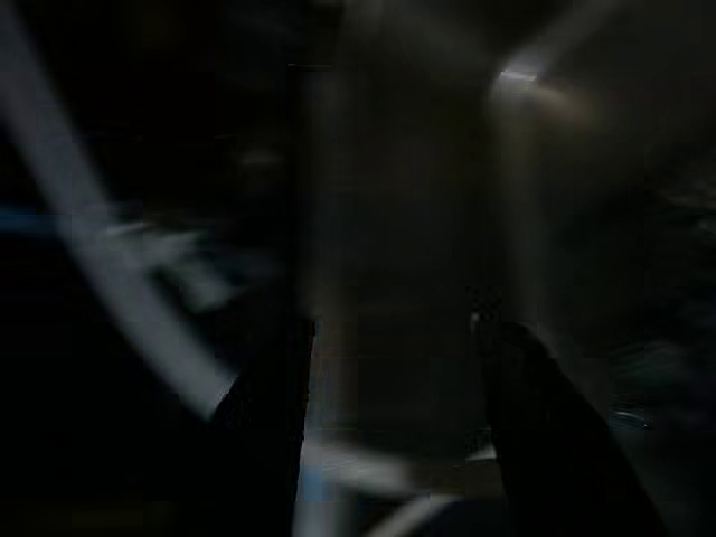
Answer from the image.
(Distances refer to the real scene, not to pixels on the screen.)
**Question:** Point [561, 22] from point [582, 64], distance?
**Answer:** 4.3 cm.

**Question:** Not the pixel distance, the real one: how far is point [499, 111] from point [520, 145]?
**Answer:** 4.9 cm.

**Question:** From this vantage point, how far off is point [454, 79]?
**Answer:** 42.0 cm.

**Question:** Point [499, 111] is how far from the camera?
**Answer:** 42.8 cm.

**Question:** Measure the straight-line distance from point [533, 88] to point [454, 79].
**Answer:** 7.7 cm.

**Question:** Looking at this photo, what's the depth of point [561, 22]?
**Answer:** 40.9 cm.

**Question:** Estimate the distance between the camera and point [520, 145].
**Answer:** 40.1 cm.

